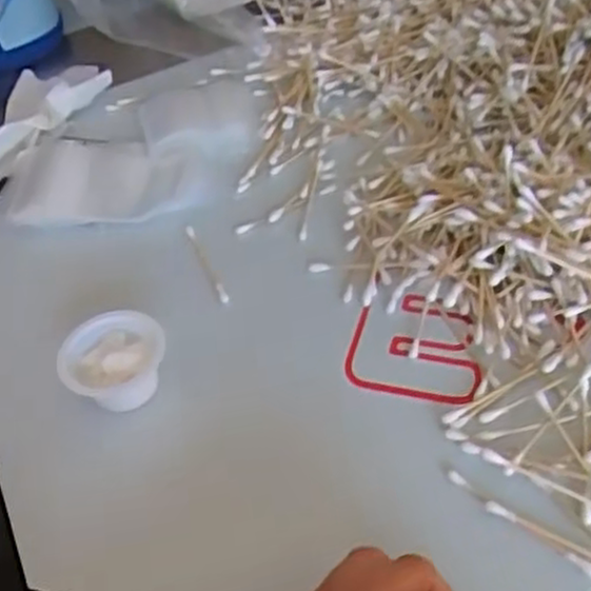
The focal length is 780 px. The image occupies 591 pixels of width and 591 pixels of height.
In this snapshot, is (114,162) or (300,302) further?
(114,162)

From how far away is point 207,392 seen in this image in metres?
0.413

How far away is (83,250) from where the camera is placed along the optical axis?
51.0cm

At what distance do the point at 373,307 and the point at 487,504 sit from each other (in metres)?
0.131

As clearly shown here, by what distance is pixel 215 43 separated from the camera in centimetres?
63.7

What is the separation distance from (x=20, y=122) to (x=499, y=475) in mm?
398

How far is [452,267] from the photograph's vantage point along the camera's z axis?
0.419 meters

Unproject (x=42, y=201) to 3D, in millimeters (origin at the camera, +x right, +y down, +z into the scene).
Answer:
(-165, -61, 511)

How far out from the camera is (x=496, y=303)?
408 millimetres

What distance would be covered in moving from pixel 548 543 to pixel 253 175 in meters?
0.297

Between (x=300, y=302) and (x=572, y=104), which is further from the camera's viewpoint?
(x=572, y=104)

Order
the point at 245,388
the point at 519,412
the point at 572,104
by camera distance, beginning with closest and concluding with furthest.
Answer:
the point at 519,412
the point at 245,388
the point at 572,104

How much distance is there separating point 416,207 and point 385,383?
0.368 ft

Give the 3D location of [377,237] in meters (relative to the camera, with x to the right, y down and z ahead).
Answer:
(0.048, -0.034, 0.459)

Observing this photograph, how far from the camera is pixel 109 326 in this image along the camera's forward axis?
413 millimetres

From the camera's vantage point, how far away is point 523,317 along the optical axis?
40.6 cm

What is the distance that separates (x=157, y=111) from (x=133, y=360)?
248 mm

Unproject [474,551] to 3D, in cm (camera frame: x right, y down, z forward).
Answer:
(7.7, 11.0, 33.6)

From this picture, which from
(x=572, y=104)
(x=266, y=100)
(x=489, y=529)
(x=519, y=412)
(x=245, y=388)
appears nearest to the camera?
(x=489, y=529)

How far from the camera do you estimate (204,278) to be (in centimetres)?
45.8

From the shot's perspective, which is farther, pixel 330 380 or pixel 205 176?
pixel 205 176

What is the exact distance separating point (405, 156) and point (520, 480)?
235 mm

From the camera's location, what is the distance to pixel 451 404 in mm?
386
